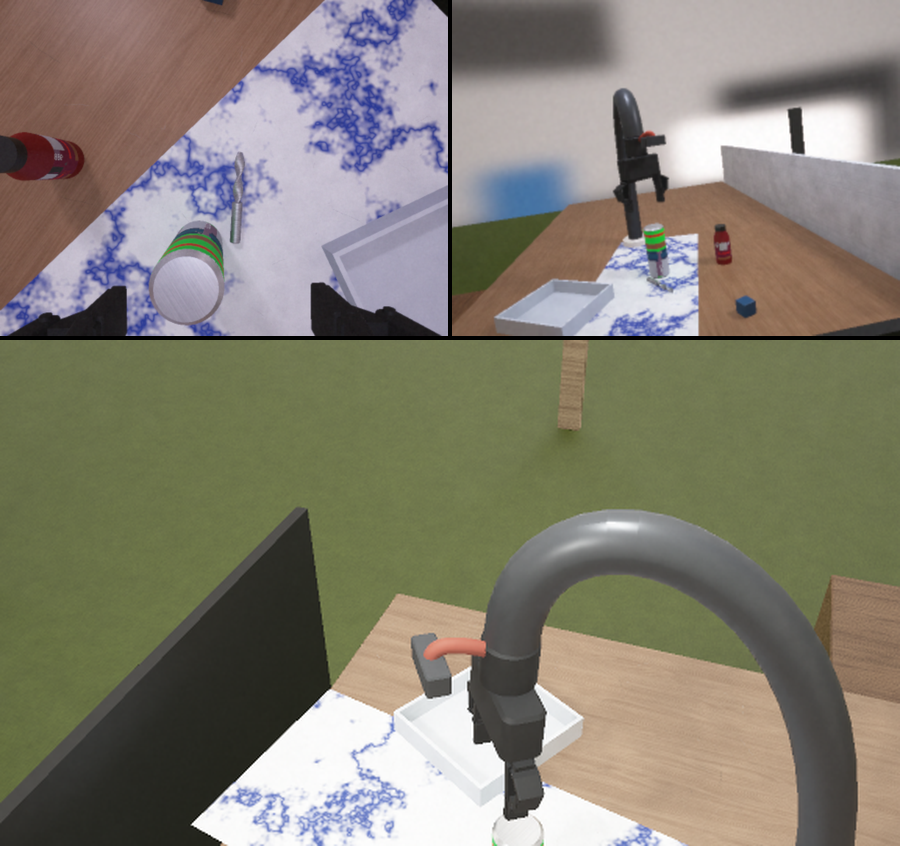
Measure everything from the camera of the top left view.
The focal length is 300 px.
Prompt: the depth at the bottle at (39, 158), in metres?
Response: 0.260 m

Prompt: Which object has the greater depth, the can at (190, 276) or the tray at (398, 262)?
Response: The tray

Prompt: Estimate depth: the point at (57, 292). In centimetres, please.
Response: 33.6 cm

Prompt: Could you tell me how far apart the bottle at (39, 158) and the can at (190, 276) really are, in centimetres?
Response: 16.9 cm

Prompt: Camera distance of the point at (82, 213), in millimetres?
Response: 338 mm

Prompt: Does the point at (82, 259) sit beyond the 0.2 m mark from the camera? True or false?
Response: True

